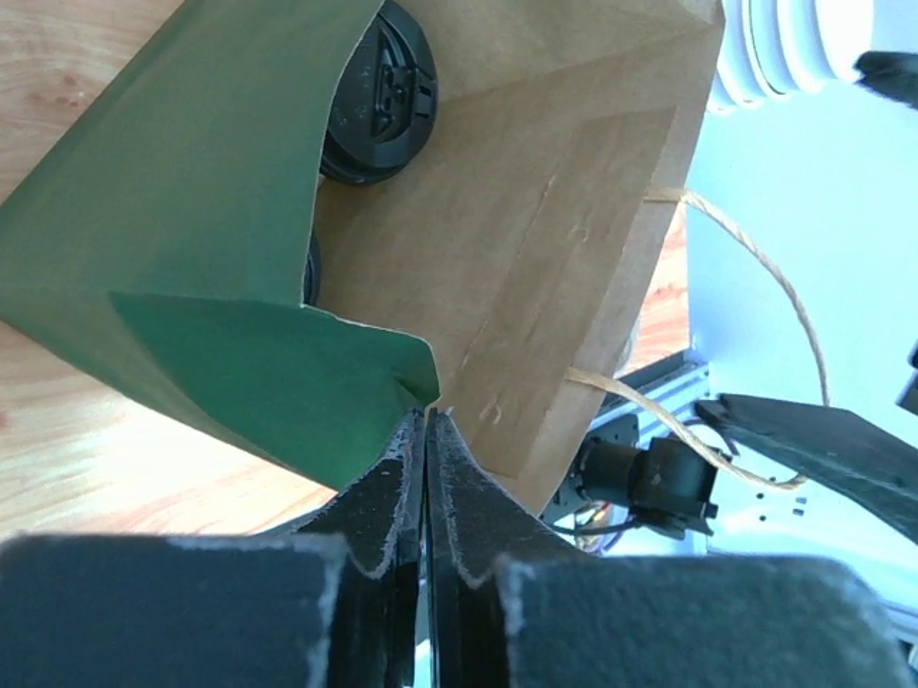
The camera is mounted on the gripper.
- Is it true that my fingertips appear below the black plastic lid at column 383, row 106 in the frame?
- Yes.
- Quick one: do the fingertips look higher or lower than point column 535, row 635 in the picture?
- Higher.
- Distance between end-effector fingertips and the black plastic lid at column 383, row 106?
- 190mm.
